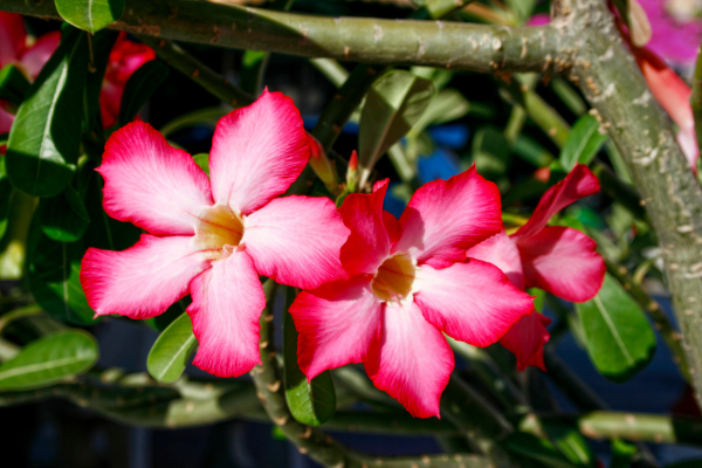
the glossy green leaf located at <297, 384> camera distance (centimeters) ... 20.4
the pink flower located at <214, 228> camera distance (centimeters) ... 18.9
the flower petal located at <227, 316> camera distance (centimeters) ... 16.8
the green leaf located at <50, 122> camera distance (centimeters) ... 21.1
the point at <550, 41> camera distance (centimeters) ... 22.9
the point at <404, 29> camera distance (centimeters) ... 21.2
